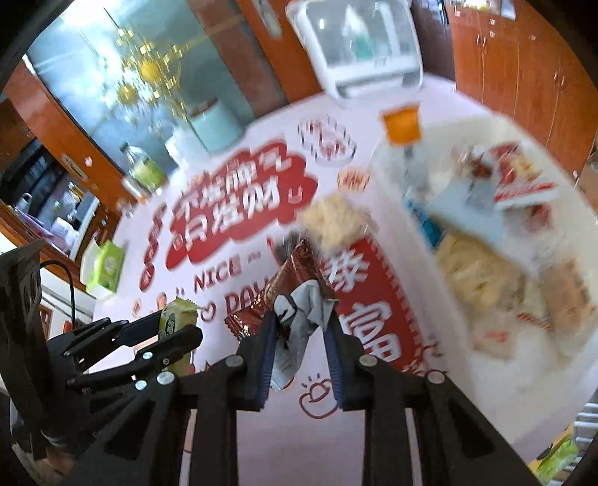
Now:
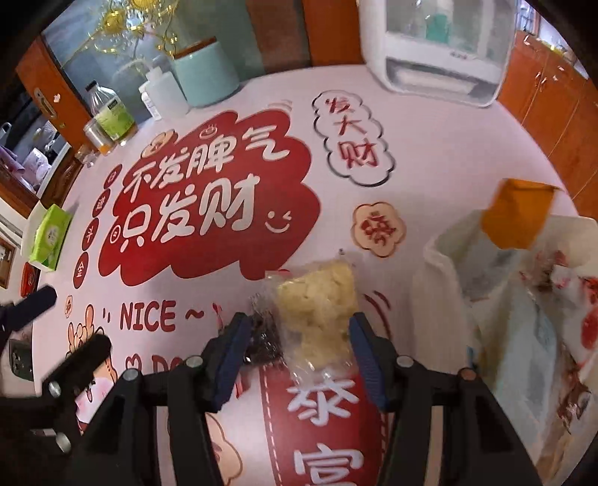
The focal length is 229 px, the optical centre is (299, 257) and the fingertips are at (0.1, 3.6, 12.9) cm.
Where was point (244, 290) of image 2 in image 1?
[284, 229]
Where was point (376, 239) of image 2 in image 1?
[353, 185]
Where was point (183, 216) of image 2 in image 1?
[233, 213]
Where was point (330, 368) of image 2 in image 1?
[345, 250]
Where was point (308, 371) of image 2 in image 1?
[332, 256]
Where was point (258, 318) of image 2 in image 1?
[295, 237]
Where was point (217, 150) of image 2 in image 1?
[244, 172]
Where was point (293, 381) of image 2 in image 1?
[325, 265]
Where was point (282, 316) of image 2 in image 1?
[310, 231]
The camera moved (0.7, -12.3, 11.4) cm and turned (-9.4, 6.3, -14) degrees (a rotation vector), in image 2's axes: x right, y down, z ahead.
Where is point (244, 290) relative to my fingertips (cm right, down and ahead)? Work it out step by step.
Same point in image 1: (284, 229)
Lens distortion: small
With the camera's turn undone = (284, 229) rotated by (9.4, -6.3, 14) degrees = (270, 183)
Disparity in y = 183 − 290 = -107 px
Pixels from centre = 183 − 257 = -74 px
Depth = (focal length × move down − pixels from centre × move ahead) / disparity = (229 × (-12.3) − (-74) × 11.4) / (-107) = (-2816.7 − (-843.6)) / (-107) = -1973.1 / (-107) = 18.4 cm
Right of the camera = (x − centre x) × depth / focal length = (244 − 299) × 18.4 / 229 = -4.4 cm
Down from the camera = (y − centre y) × depth / focal length = (290 − 257) × 18.4 / 229 = 2.7 cm
From the fingertips = (right, down, depth) − fingertips = (-4.4, 2.7, 18.4) − (0.1, 3.6, 12.9) = (-4.5, -0.9, 5.5) cm
Between the fingers? no
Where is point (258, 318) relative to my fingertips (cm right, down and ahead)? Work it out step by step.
Same point in image 1: (295, 237)
Lens distortion: small
With the camera's turn undone = (295, 237) rotated by (9.4, -6.3, 14) degrees = (279, 195)
Disparity in y = 195 − 318 = -123 px
Pixels from centre = 195 − 257 = -62 px
Depth = (focal length × move down − pixels from centre × move ahead) / disparity = (229 × (-12.3) − (-62) × 11.4) / (-123) = (-2816.7 − (-706.8)) / (-123) = -2109.9 / (-123) = 17.2 cm
Right of the camera ≈ -3.2 cm
Down from the camera ≈ 4.7 cm
From the fingertips = (right, down, depth) − fingertips = (-3.2, 4.7, 17.2) − (0.1, 3.6, 12.9) = (-3.3, 1.1, 4.3) cm
Between the fingers? no
